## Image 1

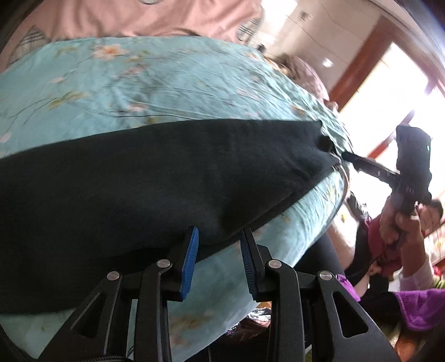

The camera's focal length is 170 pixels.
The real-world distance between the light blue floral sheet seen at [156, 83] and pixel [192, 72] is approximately 100 mm.
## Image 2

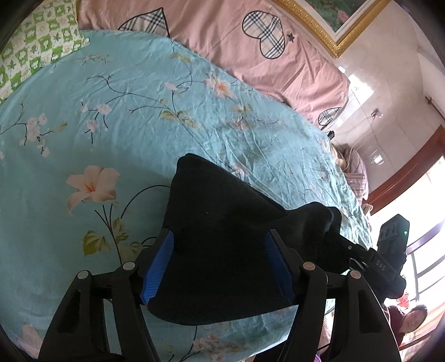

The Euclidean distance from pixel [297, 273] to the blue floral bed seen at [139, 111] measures 300 mm.
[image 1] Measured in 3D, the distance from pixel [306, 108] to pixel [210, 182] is 443 mm.
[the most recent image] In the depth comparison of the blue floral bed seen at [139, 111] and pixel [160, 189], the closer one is pixel [160, 189].
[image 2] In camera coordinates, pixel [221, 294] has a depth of 114 mm.
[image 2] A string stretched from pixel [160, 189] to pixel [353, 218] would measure 617 mm.
